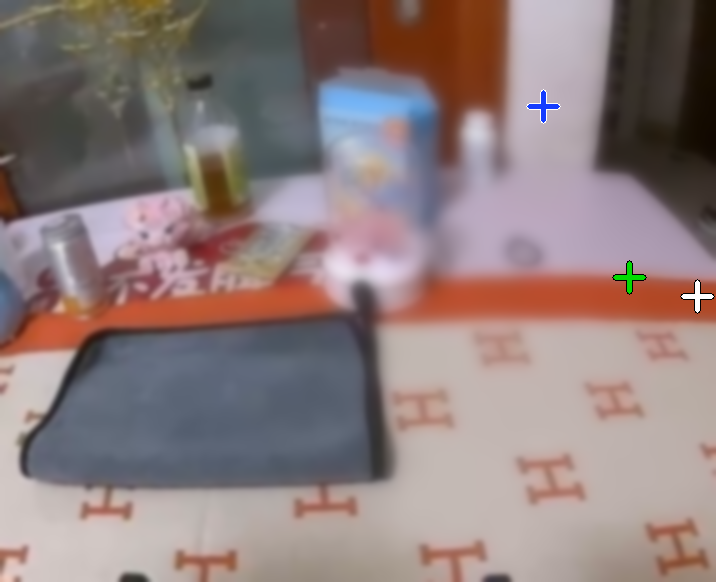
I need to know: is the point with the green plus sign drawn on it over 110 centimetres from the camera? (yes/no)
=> no
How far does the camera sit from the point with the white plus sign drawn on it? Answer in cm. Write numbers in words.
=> sixty centimetres
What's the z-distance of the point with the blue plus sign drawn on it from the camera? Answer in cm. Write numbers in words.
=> eighty-three centimetres
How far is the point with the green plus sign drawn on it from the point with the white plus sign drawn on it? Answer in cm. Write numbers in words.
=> nine centimetres
